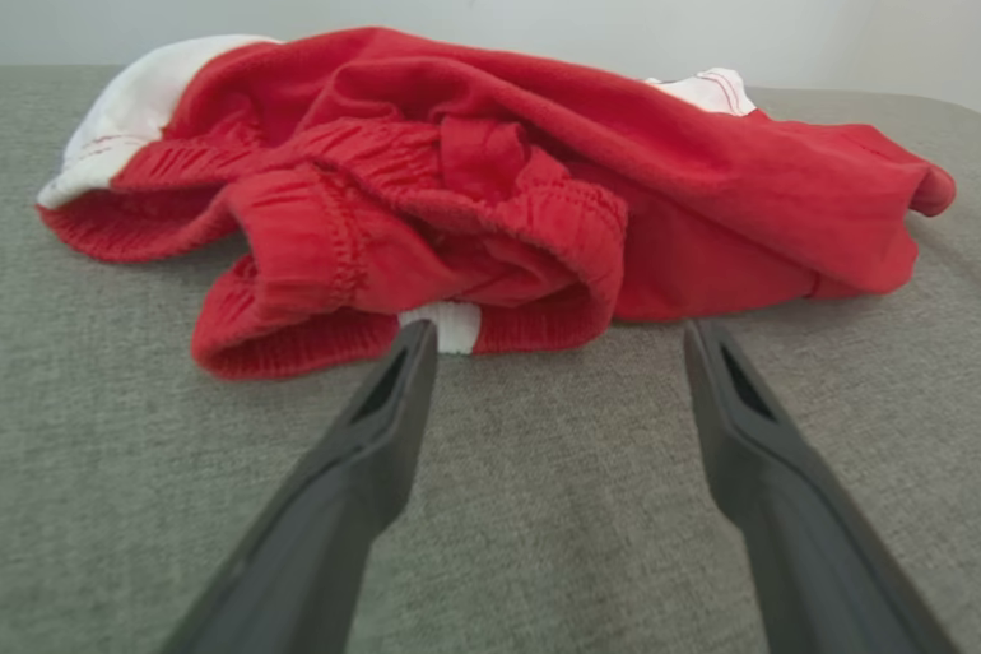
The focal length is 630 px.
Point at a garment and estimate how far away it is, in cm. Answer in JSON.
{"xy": [500, 194], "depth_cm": 13.3}
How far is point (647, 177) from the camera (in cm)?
13.8
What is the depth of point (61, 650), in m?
0.090
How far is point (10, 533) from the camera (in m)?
0.100
